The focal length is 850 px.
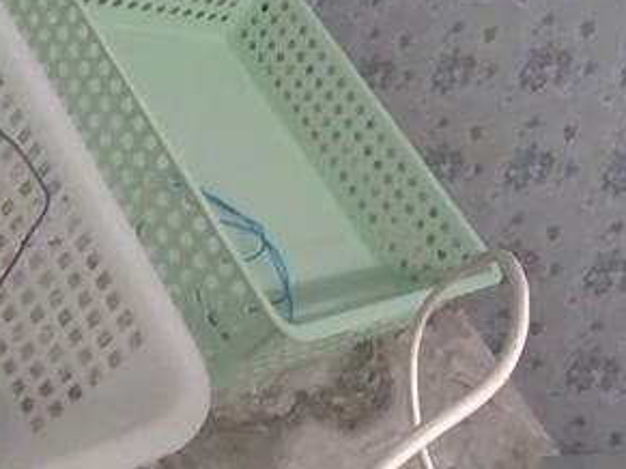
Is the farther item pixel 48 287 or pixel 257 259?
pixel 257 259

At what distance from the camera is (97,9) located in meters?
0.635

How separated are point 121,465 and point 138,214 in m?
0.228

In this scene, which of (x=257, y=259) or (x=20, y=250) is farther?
(x=257, y=259)

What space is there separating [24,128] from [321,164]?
350 mm

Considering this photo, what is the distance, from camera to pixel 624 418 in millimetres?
725

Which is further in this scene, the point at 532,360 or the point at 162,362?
the point at 532,360

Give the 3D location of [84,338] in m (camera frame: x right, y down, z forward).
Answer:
(-0.101, 0.046, 0.365)

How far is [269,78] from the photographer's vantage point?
733mm

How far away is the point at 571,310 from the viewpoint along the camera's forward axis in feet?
2.454

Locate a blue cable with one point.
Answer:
[276,261]

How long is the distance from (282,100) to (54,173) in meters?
0.371

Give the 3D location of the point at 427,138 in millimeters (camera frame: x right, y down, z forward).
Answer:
(108, -90, 820)

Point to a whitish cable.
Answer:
[424,414]

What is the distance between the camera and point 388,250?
0.678m

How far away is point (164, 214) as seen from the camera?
481 mm

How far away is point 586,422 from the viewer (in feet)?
2.448

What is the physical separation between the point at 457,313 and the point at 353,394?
0.187 meters

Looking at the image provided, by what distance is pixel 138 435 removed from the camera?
0.998ft
